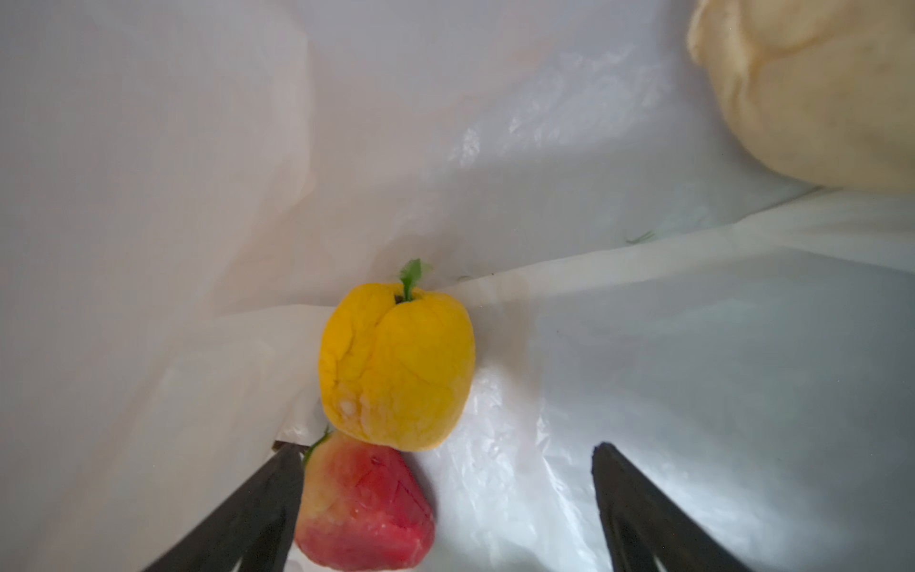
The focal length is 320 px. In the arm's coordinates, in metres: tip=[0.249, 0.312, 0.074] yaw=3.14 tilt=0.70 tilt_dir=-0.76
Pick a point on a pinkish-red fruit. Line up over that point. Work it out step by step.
Pinkish-red fruit: at (363, 505)
Where the gripper would land: (510, 395)
Offset right in the image ≈ -0.056 m
Offset up in the image ≈ -0.045 m
Image right, in the arm's axes = (cos(yaw), sin(yaw)) = (cos(3.14), sin(3.14)) = (-1.000, 0.002)
Image up, in the arm's axes = (-sin(yaw), cos(yaw)) = (-0.002, -1.000)
Move = offset right · image right + offset up · image up = -0.056 · (-1.000, 0.002) + (-0.045) · (-0.002, -1.000) = (0.056, 0.045) m
Target = tip + move = (0.249, 0.312) + (0.056, 0.045) = (0.305, 0.357) m
Distance to move = √(0.056² + 0.045²) = 0.072 m
Lined up to begin with (within 0.02 m)? 0.072 ≥ 0.02, so no
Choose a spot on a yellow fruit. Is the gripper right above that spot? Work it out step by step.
Yellow fruit: at (396, 366)
Where the gripper would land: (510, 395)
Offset right in the image ≈ -0.022 m
Offset up in the image ≈ 0.021 m
Image right, in the arm's axes = (cos(yaw), sin(yaw)) = (cos(3.14), sin(3.14)) = (-1.000, 0.002)
Image up, in the arm's axes = (-sin(yaw), cos(yaw)) = (-0.002, -1.000)
Move = offset right · image right + offset up · image up = -0.022 · (-1.000, 0.002) + 0.021 · (-0.002, -1.000) = (0.022, -0.021) m
Target = tip + move = (0.249, 0.312) + (0.022, -0.021) = (0.271, 0.291) m
Distance to move = √(0.022² + (-0.021)²) = 0.030 m
Lined up (within 0.02 m)? 0.030 ≥ 0.02, so no
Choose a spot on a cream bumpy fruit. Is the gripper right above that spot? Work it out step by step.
Cream bumpy fruit: at (816, 89)
Where the gripper would land: (510, 395)
Offset right in the image ≈ 0.078 m
Offset up in the image ≈ 0.083 m
Image right, in the arm's axes = (cos(yaw), sin(yaw)) = (cos(3.14), sin(3.14)) = (-1.000, 0.002)
Image up, in the arm's axes = (-sin(yaw), cos(yaw)) = (-0.002, -1.000)
Move = offset right · image right + offset up · image up = 0.078 · (-1.000, 0.002) + 0.083 · (-0.002, -1.000) = (-0.078, -0.083) m
Target = tip + move = (0.249, 0.312) + (-0.078, -0.083) = (0.171, 0.229) m
Distance to move = √((-0.078)² + (-0.083)²) = 0.114 m
Lined up (within 0.02 m)? 0.114 ≥ 0.02, so no
